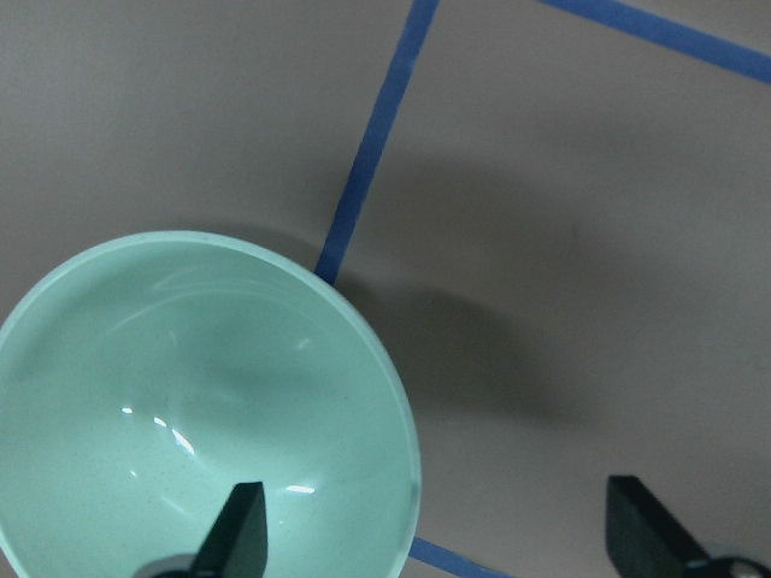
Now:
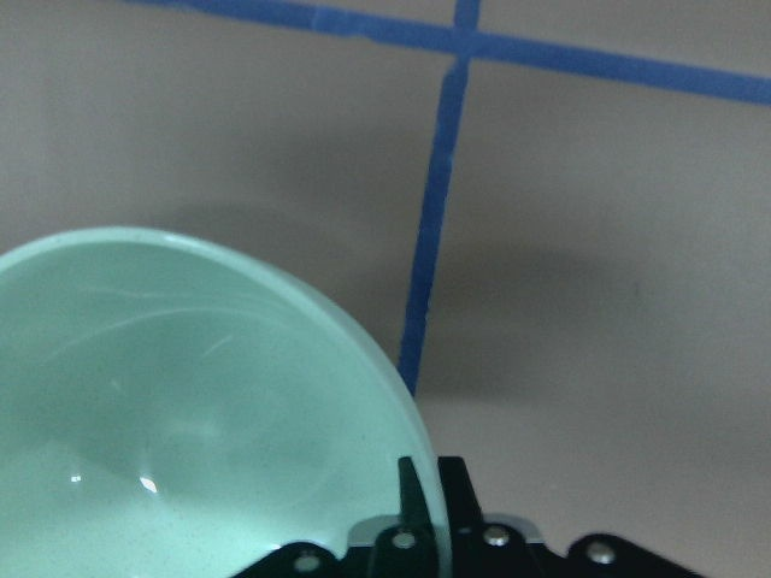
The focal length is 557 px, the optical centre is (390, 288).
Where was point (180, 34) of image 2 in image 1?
out of view
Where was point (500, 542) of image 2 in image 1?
on the gripper
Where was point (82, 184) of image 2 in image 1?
out of view
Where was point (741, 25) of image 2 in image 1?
out of view
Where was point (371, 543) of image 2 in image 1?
on the gripper
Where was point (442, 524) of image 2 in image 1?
on the gripper
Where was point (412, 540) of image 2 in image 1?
on the gripper
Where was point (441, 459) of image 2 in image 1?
on the gripper
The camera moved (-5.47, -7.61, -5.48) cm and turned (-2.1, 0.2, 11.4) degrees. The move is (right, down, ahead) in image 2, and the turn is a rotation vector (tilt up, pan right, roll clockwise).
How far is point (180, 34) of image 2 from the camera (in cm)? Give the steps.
In image 1: out of view, so can't triangulate
Depth by eye ≈ 23.2 cm
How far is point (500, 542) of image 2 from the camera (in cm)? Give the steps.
In image 1: it moves with the camera, so can't triangulate
Depth by eye ≈ 11.1 cm
